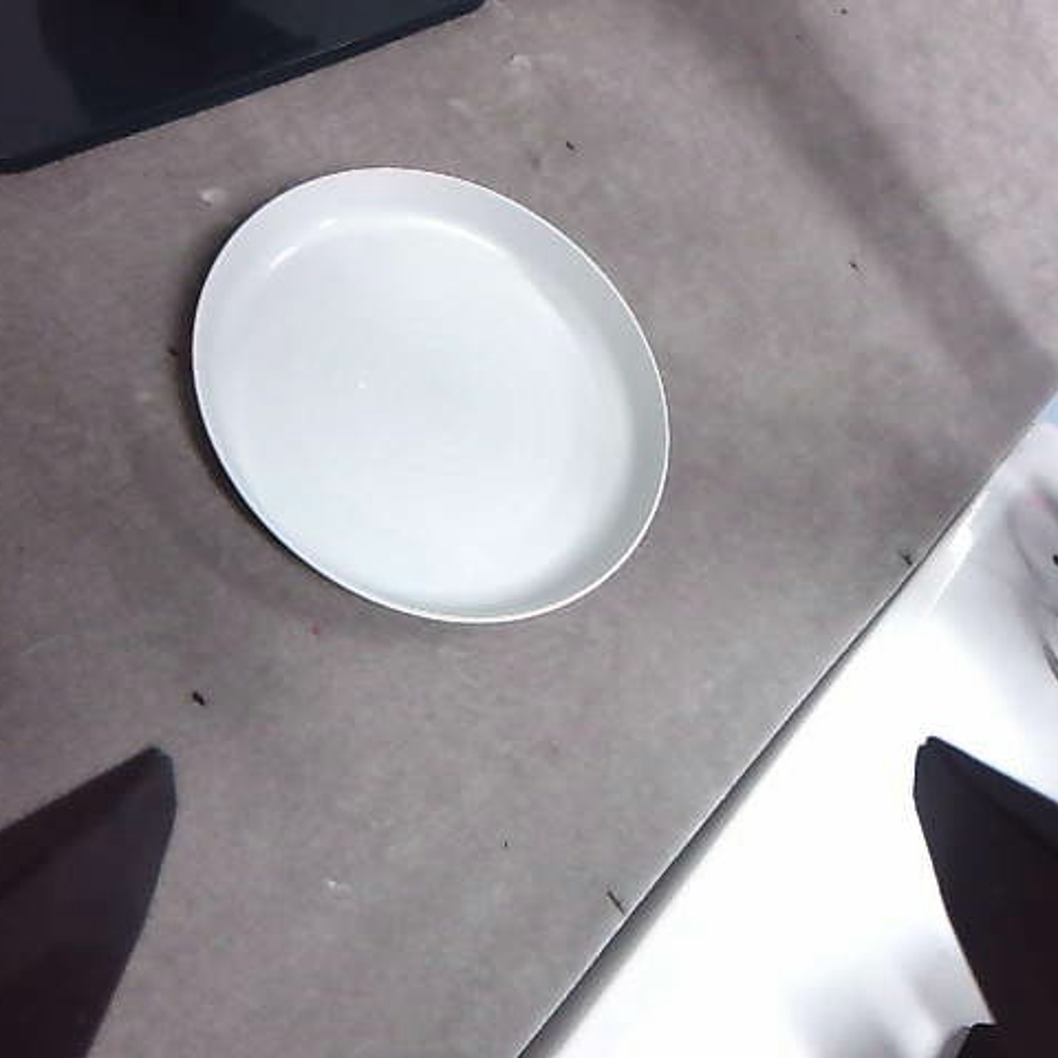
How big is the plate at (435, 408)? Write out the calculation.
Actual size ≈ 18.8 cm
Opposite edges: (205, 282), (654, 507)
Size in the image = √((654 − 205)² + (507 − 282)²) = 502 px
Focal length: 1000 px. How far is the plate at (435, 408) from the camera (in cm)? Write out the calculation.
Distance = focal length × actual size ÷ size in the image = 1000 × 18.8 ÷ 502 = 37.5 cm
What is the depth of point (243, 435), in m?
0.349
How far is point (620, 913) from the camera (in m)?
0.355
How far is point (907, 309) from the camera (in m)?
0.536
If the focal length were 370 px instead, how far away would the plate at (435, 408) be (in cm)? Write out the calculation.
Distance = focal length × actual size ÷ size in the image = 370 × 18.8 ÷ 502 = 13.9 cm
